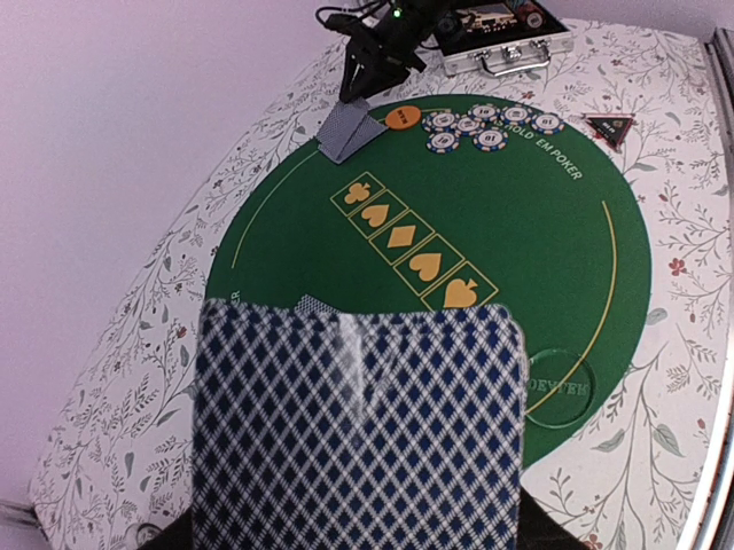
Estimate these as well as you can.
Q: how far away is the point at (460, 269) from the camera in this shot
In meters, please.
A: 0.34 meters
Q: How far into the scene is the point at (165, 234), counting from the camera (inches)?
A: 22 inches
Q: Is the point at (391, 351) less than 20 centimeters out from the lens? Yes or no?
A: Yes
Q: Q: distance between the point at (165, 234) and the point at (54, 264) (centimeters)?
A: 19 centimeters
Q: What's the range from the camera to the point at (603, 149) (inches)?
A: 14 inches
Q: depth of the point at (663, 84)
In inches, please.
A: 15 inches
